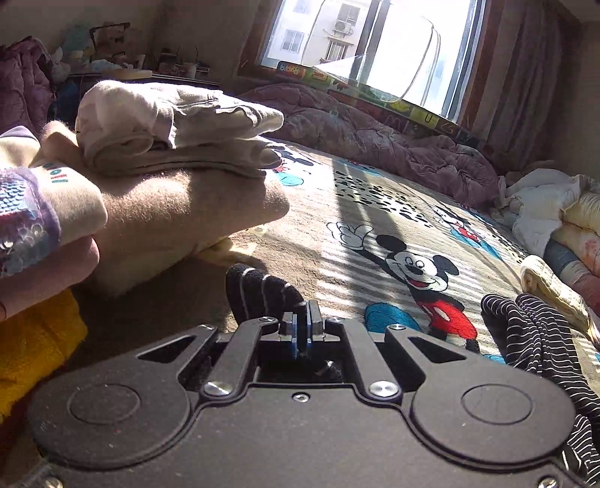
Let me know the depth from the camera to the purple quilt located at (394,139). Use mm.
1367 mm.
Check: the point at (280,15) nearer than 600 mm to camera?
Nope.
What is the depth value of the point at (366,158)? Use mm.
1269 mm.
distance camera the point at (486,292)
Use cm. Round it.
41 cm.
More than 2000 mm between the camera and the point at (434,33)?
Nope.
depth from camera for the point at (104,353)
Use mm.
143 mm.
